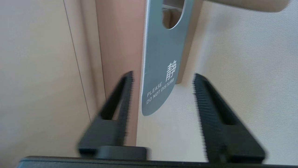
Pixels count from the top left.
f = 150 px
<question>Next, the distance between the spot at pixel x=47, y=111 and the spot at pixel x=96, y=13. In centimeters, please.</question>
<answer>41.2 centimeters</answer>
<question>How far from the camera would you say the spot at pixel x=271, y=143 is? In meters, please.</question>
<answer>0.194 meters</answer>
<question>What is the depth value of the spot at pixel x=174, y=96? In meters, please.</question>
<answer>0.307 meters</answer>
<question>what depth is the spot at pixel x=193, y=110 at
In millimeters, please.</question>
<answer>279 millimeters</answer>
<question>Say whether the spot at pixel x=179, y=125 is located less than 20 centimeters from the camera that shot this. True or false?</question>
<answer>False</answer>
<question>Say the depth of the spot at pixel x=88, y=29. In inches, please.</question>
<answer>21.4 inches</answer>
